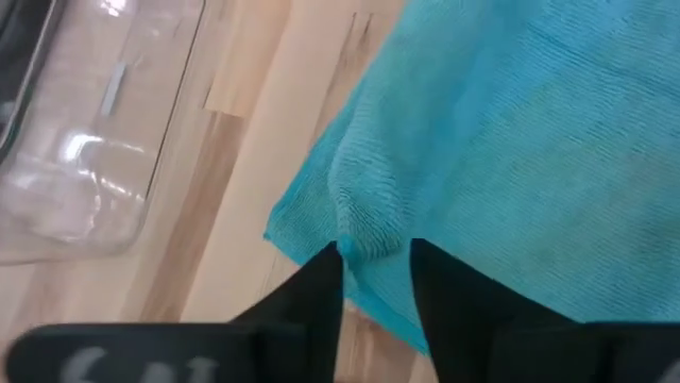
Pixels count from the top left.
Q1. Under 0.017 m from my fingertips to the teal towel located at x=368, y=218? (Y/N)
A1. N

